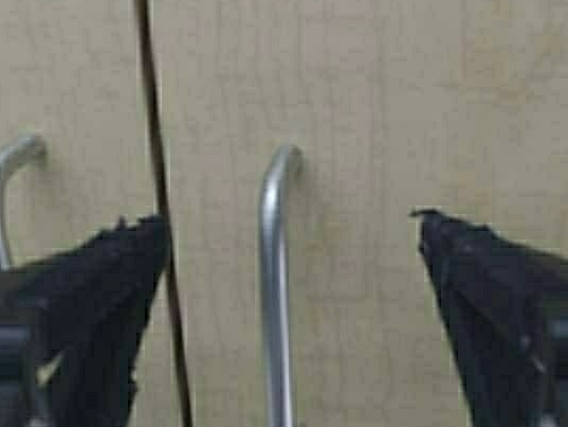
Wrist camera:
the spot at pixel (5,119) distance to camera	9.1 in
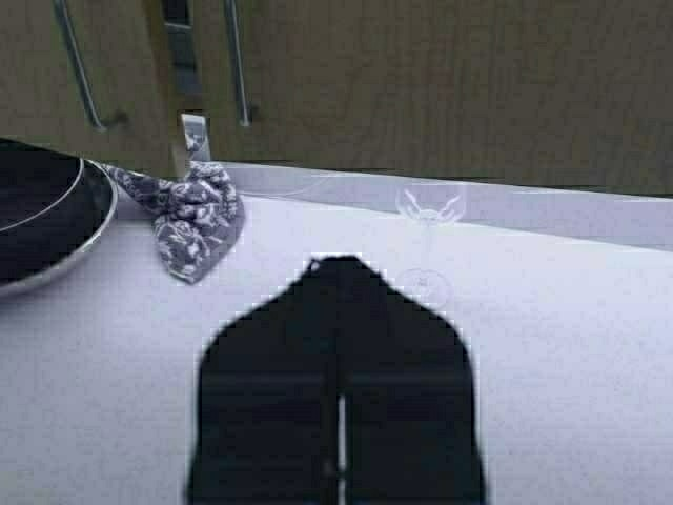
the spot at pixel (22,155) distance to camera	33.4 in
